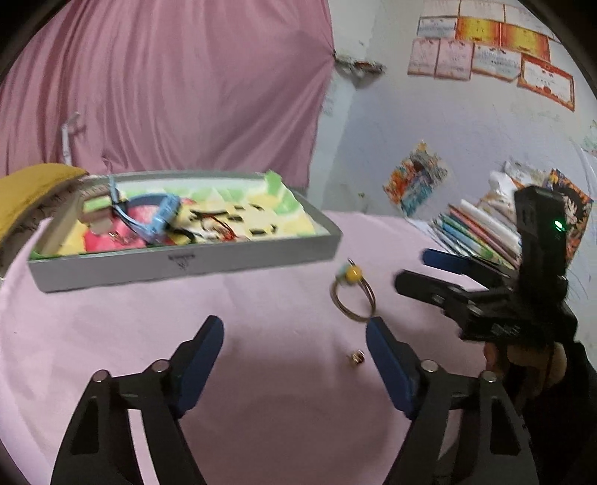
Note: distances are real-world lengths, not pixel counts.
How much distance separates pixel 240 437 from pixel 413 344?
17.7 cm

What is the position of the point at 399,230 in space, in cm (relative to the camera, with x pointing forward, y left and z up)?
(45.0, -22.3, 6.4)

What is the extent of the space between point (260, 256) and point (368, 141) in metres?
1.309

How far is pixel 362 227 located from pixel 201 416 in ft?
1.242

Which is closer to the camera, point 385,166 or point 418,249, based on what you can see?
point 418,249

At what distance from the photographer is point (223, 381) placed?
129 millimetres

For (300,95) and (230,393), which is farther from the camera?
(300,95)

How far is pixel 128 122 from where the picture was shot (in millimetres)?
824

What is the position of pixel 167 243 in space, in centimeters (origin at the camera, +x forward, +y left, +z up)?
(22.2, 13.8, 1.8)

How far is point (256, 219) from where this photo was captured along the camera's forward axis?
0.319 metres

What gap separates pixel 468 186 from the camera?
2.350 feet

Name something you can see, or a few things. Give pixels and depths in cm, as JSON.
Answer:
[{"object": "blue watch", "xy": [164, 218], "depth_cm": 19.4}, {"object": "small earring", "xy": [356, 357], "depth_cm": 16.9}, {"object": "grey tray", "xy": [187, 261], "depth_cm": 18.1}]

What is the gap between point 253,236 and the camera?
0.274m

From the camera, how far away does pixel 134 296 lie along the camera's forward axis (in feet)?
0.516

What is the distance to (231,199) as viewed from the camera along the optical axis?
1.185 ft

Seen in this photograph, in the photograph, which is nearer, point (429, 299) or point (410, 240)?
point (429, 299)

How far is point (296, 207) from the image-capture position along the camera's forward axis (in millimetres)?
352

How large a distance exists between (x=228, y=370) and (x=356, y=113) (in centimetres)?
158.2
